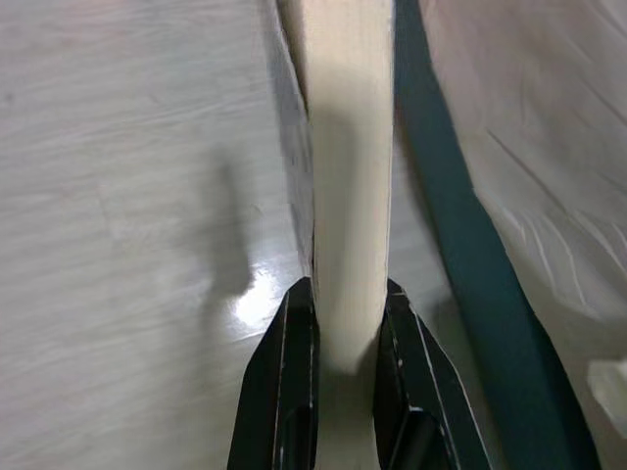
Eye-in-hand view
**Give me the depth of the spot at (318,180). Give it in millimeters.**
Approximately 71 mm

**Measured from the camera, is the spot at (516,83) farther than the spot at (163,331)?**
No

**Is it the spot at (181,337) or the flat cream box that's farther from the camera?**
The spot at (181,337)

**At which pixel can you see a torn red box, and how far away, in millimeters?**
Can't see any torn red box

